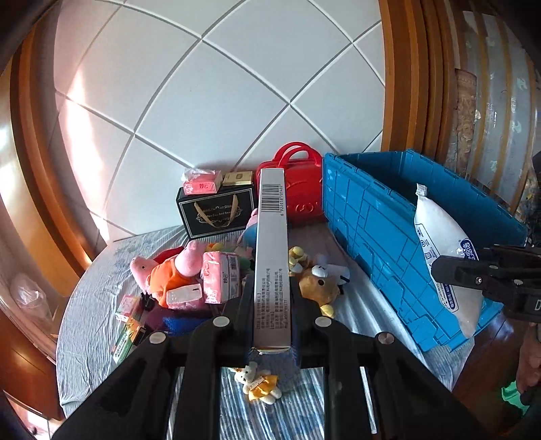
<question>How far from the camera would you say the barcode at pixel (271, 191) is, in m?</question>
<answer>I'd estimate 0.138 m.</answer>
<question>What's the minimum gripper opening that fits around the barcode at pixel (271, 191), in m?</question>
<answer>My estimate is 0.014 m.</answer>
